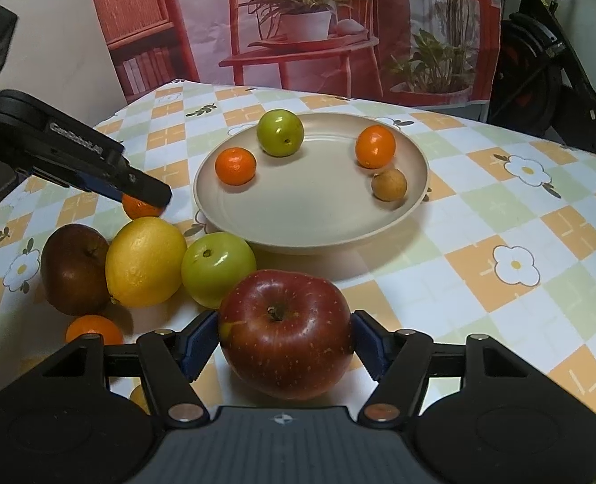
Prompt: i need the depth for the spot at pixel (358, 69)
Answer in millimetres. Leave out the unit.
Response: 887

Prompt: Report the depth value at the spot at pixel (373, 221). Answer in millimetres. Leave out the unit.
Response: 249

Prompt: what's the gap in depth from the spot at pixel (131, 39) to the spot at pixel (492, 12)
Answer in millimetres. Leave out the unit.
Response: 141

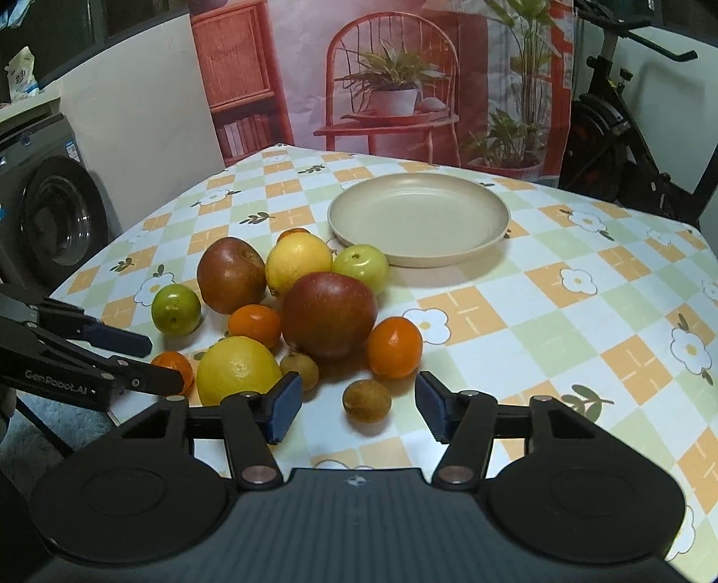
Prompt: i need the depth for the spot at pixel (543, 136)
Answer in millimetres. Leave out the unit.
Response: 1012

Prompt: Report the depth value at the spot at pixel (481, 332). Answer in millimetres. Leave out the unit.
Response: 244

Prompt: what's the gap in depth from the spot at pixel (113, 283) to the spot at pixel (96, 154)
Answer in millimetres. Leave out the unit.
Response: 591

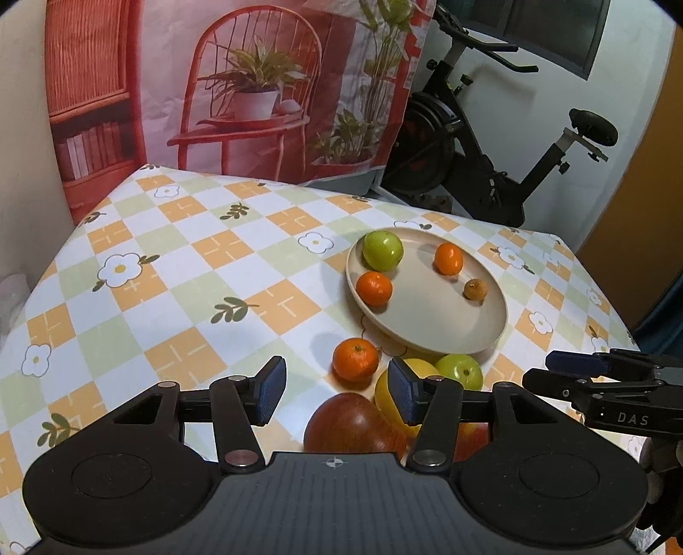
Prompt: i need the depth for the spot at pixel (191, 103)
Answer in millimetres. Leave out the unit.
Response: 618

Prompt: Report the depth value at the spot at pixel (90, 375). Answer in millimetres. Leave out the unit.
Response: 209

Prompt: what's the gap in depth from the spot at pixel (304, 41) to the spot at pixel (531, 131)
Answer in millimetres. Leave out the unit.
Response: 442

